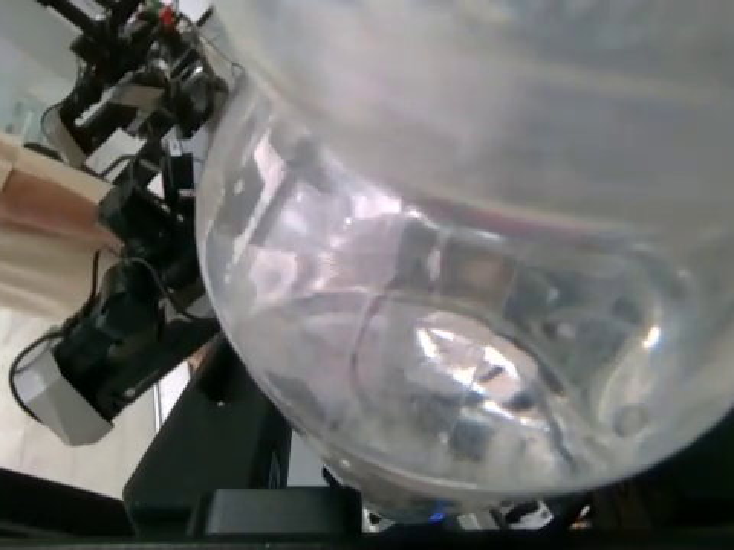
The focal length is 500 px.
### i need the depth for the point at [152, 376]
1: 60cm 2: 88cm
1

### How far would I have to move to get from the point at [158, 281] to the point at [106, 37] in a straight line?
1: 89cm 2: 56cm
1

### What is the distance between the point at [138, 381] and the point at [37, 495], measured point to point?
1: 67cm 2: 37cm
2

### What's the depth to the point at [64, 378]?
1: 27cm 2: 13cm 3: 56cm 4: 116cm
3

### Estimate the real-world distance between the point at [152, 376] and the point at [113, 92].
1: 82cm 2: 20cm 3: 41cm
1

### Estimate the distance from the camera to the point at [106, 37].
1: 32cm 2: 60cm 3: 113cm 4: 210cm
3

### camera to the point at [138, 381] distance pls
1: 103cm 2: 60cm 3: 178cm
2

